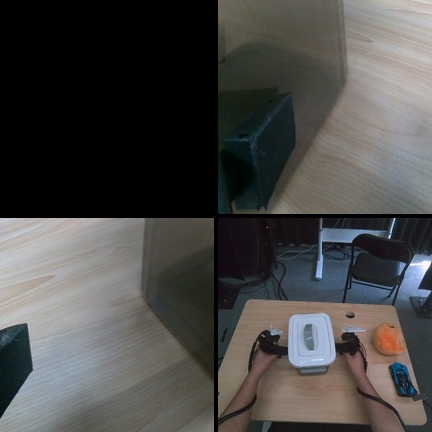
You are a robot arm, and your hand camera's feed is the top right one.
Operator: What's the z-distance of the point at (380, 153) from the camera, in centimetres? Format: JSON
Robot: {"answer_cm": 14.5}
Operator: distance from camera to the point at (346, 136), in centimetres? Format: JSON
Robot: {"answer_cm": 15.7}
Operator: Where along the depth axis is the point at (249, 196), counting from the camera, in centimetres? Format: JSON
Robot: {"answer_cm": 7.3}
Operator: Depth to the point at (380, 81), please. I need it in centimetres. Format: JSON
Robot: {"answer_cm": 17.6}
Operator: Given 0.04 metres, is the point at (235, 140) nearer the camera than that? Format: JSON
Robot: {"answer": false}
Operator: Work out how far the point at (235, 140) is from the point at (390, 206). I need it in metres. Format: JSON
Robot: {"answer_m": 0.095}
